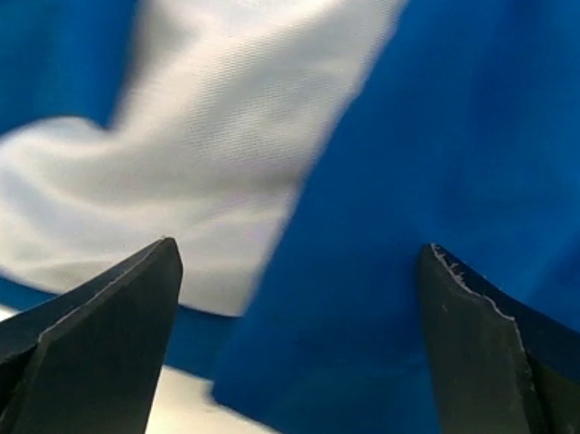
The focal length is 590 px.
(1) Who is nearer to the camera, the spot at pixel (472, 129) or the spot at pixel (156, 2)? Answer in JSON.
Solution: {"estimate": "spot at pixel (472, 129)"}
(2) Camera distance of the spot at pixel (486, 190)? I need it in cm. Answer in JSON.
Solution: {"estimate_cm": 15.6}
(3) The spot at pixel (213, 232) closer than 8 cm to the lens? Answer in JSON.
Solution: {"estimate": false}
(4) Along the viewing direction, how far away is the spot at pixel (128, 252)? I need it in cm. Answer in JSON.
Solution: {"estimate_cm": 19.5}
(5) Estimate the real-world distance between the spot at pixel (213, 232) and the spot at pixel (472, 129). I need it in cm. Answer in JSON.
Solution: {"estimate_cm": 8.8}
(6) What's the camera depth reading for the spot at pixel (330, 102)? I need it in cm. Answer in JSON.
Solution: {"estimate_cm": 17.2}
